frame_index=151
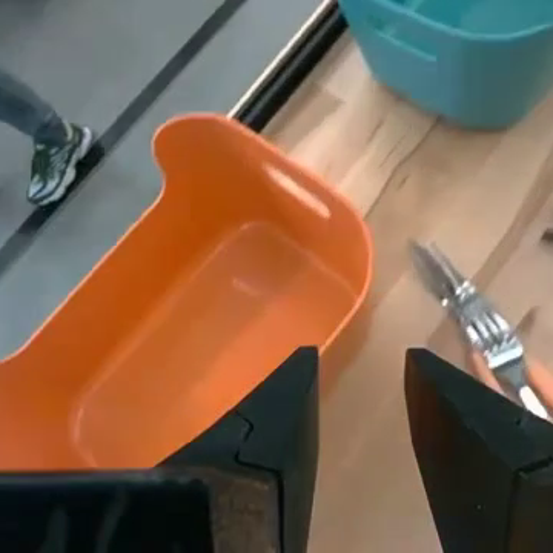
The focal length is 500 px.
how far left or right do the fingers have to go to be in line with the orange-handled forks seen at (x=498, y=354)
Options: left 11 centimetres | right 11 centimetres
right 11 centimetres

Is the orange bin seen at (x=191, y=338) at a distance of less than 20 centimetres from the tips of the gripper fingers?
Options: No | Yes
No

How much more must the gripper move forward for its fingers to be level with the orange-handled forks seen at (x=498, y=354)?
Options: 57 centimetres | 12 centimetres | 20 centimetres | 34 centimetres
20 centimetres

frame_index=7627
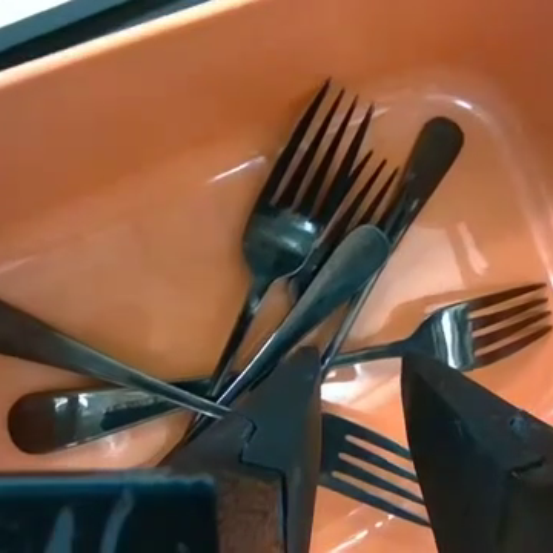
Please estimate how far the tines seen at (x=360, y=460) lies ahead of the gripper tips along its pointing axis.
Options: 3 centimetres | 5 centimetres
5 centimetres

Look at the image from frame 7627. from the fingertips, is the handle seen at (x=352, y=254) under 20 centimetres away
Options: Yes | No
Yes

